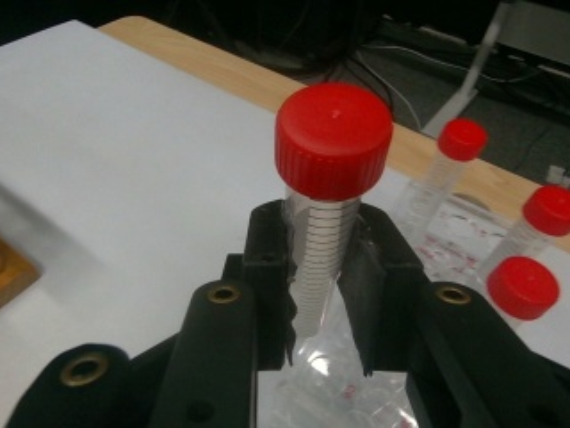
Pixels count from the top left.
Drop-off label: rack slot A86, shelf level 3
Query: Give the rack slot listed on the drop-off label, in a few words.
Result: Slot A86
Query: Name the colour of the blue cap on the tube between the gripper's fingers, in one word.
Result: Red
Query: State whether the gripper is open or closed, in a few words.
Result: Closed around a tube
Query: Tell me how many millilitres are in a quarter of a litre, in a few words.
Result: 250 millilitres
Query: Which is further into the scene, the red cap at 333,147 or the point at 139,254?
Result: The point at 139,254, by depth.
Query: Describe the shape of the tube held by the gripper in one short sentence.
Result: It is a long, narrow cylinder.
